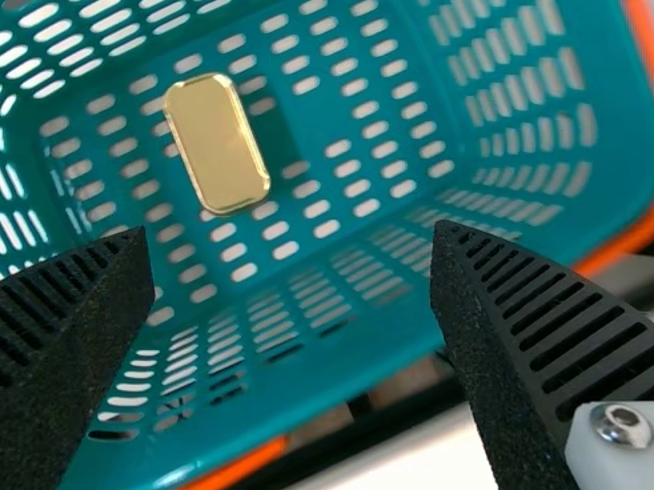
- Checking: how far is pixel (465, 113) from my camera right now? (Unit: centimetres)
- 41 cm.
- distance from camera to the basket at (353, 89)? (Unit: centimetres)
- 42 cm.
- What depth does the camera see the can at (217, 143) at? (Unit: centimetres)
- 36 cm.
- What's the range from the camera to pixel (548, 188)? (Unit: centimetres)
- 32 cm.
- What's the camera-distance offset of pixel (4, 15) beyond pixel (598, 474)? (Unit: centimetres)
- 21 cm.
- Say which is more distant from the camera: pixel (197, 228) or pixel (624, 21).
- Pixel (197, 228).
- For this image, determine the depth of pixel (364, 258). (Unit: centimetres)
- 36 cm.
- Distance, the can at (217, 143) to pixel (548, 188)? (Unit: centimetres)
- 22 cm.
